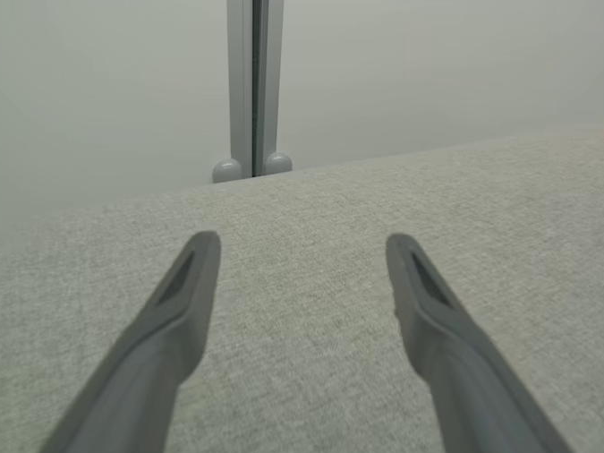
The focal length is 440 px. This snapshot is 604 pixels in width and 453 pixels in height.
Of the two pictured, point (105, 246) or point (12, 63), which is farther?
point (12, 63)

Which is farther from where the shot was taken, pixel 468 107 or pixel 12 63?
pixel 468 107

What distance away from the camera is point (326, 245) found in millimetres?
206

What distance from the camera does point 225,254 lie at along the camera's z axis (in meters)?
0.199

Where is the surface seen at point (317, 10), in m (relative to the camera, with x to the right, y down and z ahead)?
(0.018, -0.253, 0.503)

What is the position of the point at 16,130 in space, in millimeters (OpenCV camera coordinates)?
(-289, -97, 442)

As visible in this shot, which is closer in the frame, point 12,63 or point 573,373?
point 573,373

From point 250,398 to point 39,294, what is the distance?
3.93 inches

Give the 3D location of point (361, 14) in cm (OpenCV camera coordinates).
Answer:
(7.2, -26.0, 52.6)

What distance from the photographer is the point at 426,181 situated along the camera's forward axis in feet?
0.909

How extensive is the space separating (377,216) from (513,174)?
0.400 feet

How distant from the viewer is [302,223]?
8.86 inches

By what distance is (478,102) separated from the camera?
0.679 metres

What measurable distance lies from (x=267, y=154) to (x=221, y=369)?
0.465 m

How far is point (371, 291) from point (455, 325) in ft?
0.331

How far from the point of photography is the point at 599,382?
5.57 inches

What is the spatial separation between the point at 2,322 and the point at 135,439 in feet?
0.421

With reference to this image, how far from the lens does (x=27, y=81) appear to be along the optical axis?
0.424 meters

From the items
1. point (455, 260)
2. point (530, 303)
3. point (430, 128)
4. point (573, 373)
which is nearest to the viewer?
point (573, 373)

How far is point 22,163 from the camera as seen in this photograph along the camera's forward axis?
0.462 meters

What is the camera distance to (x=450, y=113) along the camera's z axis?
0.669 m

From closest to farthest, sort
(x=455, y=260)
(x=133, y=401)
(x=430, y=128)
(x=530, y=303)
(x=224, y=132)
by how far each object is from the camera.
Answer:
(x=133, y=401), (x=530, y=303), (x=455, y=260), (x=224, y=132), (x=430, y=128)

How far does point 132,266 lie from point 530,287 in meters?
0.170
